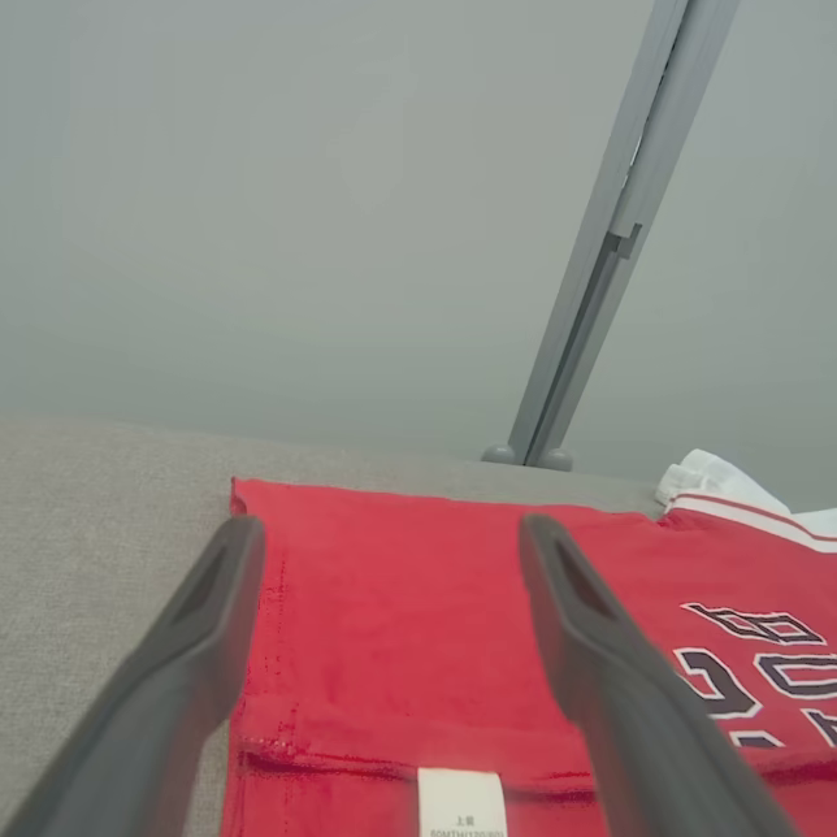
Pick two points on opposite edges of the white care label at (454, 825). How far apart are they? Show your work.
Actual size ≈ 2.6 cm
Edge pixels: (420, 827), (506, 824)
Size in the image = √((506 - 420)² + (827 - 824)²) = 86 px
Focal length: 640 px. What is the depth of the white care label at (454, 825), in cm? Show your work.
Depth = focal length · actual size / size in the image = 640 · 2.6 / 86 = 19.3 cm
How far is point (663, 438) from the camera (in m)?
0.78
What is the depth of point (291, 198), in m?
0.57
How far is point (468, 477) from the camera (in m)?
0.40
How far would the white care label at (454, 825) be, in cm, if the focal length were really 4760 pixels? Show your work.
Depth = focal length · actual size / size in the image = 4760 · 2.6 / 86 = 143.9 cm
